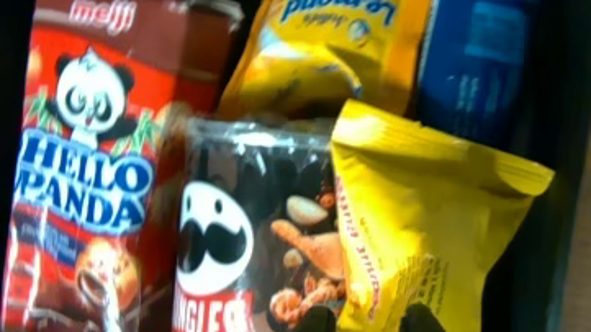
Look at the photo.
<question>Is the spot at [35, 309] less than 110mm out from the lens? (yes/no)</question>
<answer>No.</answer>
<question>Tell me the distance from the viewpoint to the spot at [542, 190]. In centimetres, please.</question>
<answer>Around 13.6cm.</answer>
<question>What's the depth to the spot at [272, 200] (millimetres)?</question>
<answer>Around 155mm.</answer>
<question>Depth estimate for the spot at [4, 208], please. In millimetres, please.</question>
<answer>Around 208mm.</answer>
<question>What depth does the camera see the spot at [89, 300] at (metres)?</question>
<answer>Around 0.192m.</answer>
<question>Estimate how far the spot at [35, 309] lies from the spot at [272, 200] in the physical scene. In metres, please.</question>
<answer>Around 0.105m.</answer>
